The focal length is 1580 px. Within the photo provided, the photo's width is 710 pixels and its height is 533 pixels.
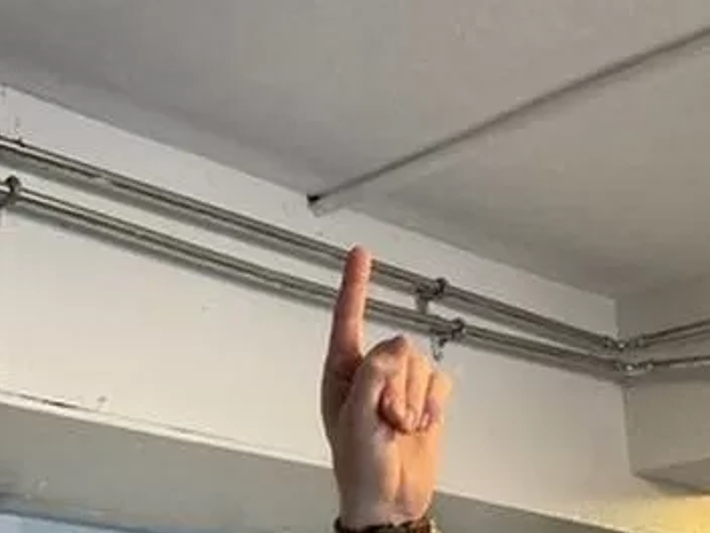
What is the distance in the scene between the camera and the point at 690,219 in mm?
1891

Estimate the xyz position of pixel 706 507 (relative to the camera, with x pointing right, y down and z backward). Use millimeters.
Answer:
(475, 327, -2162)

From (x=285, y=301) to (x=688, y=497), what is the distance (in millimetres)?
730

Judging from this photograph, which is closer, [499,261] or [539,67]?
[539,67]

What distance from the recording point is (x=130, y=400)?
1.50m

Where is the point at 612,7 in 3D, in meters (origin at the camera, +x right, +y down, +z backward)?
(0.23, -0.23, -1.42)

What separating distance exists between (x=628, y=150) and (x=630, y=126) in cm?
6

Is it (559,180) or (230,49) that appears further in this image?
(559,180)

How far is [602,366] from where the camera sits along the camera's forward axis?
6.81 ft

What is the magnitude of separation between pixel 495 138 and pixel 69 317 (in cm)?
48

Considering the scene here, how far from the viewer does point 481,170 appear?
1.74m

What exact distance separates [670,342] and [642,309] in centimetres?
7

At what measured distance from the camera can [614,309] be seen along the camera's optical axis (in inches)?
84.6

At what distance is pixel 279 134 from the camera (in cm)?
163

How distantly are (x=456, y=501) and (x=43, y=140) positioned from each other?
66cm

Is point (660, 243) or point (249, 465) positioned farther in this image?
point (660, 243)

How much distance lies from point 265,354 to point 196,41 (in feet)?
1.22

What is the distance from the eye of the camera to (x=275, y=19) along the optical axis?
4.64ft

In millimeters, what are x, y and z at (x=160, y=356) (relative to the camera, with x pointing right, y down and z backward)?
(-192, 89, -1548)

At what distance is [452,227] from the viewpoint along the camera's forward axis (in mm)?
1890

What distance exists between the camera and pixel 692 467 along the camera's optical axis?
2.05 m
